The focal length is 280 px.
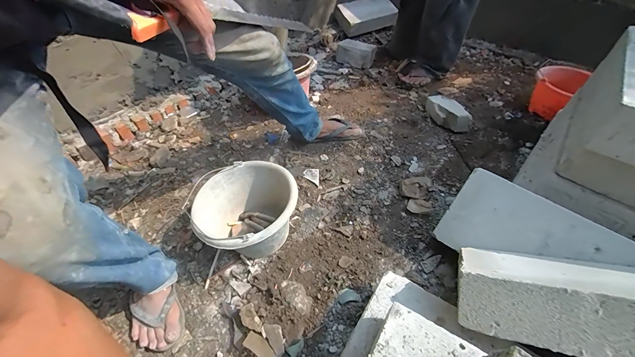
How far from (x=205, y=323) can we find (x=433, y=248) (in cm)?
58.8

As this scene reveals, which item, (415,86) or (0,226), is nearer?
(0,226)

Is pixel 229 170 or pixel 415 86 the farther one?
pixel 415 86

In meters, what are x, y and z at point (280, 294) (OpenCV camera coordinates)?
(-0.086, 0.274, 0.659)

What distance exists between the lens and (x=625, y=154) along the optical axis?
504 mm

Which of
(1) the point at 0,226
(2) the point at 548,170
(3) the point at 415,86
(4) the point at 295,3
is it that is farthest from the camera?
(4) the point at 295,3

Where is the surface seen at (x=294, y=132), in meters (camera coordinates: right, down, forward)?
(-0.079, -0.158, 0.949)

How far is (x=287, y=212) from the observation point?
25.24 inches

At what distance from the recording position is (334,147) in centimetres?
102.2

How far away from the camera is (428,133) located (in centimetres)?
107.3

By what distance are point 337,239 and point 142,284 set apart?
17.86 inches

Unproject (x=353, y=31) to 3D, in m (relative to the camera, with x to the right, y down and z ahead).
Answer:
(0.225, -0.918, 1.735)

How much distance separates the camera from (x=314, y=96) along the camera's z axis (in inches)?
50.35

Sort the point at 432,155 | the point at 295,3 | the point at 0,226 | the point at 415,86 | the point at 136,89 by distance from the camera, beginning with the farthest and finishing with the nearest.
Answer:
the point at 295,3 → the point at 415,86 → the point at 136,89 → the point at 432,155 → the point at 0,226

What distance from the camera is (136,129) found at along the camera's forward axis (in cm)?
115.0

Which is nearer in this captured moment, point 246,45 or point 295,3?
point 246,45

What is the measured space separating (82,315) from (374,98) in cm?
122.4

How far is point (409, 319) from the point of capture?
436 mm

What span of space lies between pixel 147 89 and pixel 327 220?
1.00 meters

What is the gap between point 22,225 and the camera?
29.1 cm

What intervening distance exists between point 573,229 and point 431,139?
0.56 m

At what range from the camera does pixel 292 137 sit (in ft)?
3.45

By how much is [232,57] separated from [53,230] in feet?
1.39
